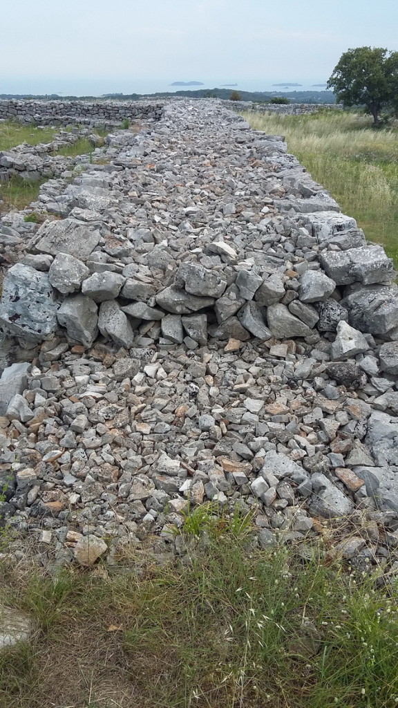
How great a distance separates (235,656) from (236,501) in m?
0.99

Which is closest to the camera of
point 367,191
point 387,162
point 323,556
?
point 323,556

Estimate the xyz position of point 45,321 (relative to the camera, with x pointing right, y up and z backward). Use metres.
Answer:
(-1.61, 0.34, -4.79)

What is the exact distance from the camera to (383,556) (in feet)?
9.94

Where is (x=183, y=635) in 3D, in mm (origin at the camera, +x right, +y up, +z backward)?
(-89, -1606, -2609)

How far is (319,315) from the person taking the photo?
5.05m

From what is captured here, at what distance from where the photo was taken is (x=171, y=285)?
5070 millimetres

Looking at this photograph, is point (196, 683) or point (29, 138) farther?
point (29, 138)

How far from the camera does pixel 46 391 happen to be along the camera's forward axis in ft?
14.4

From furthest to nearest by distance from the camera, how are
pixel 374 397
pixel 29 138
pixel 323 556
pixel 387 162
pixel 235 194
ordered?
pixel 29 138 > pixel 387 162 > pixel 235 194 > pixel 374 397 > pixel 323 556

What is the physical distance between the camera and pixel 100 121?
2283cm

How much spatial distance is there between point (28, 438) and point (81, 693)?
2.04 meters

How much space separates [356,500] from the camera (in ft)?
11.2

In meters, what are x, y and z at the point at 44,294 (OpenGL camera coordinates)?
(-1.64, 0.64, -4.87)

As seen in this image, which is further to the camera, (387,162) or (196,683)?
(387,162)

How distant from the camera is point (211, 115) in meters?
20.8

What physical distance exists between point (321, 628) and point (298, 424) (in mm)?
1671

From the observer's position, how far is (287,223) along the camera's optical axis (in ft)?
21.1

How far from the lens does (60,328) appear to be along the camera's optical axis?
197 inches

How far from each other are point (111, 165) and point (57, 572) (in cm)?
941

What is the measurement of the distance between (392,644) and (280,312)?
3217 millimetres

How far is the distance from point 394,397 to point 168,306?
2443 millimetres
